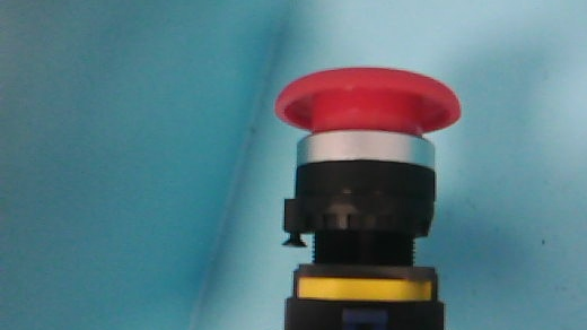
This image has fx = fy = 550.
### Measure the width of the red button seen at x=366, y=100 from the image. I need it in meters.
Best guess: 0.012 m.

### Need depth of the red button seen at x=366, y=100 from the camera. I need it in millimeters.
I'd estimate 110 mm.

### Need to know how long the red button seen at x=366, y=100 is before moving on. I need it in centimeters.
3.7 cm end to end.

